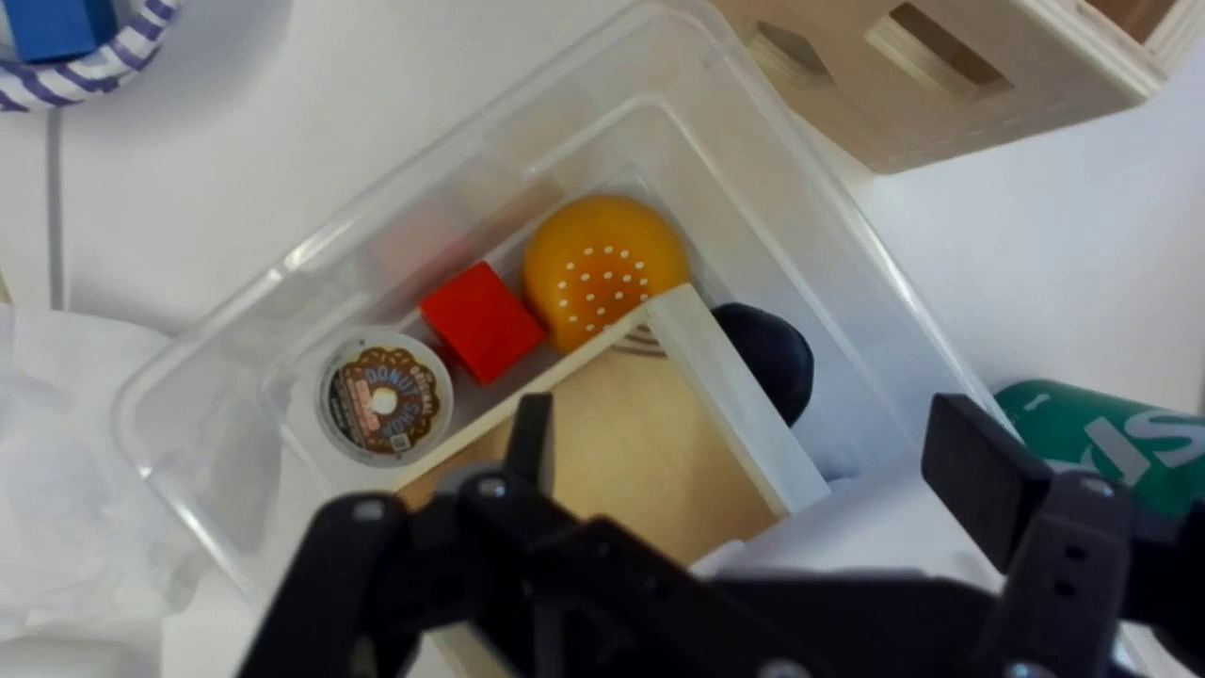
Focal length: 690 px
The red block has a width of 39 millimetres.
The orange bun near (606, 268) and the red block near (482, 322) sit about 52 millimetres from each other.
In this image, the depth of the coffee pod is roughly 241 millimetres.
